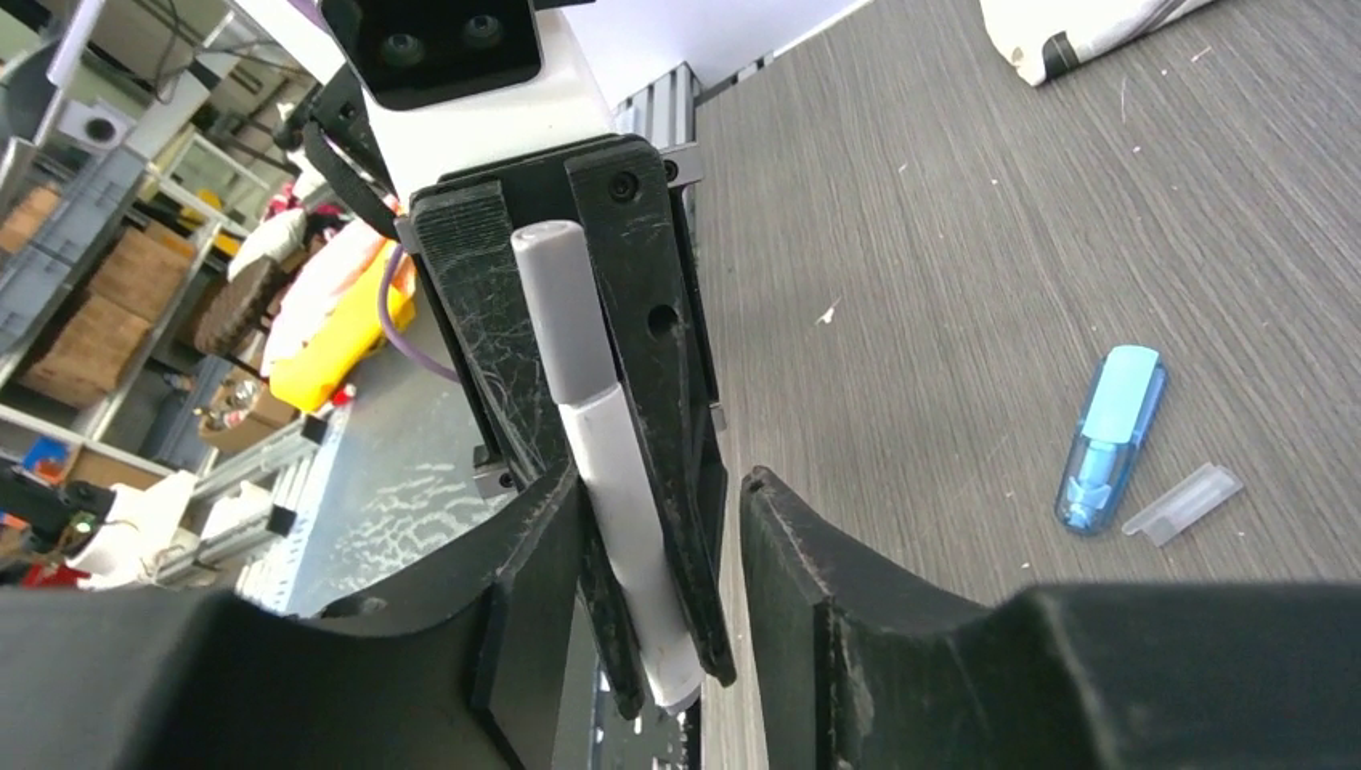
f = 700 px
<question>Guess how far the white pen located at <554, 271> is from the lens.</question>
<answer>112 mm, roughly.</answer>
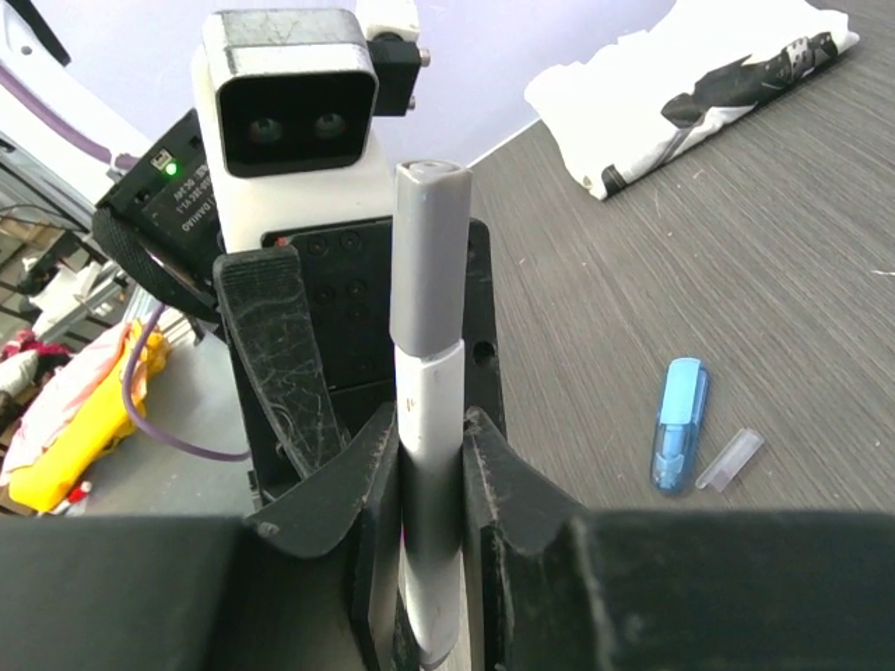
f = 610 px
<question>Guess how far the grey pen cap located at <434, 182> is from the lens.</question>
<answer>92 mm, roughly.</answer>
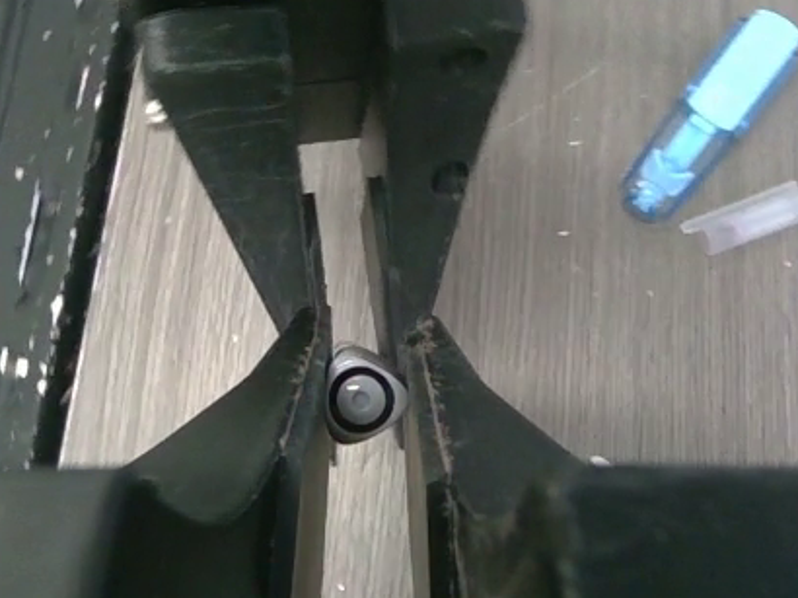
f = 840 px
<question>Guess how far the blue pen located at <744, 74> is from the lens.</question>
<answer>296 mm, roughly.</answer>
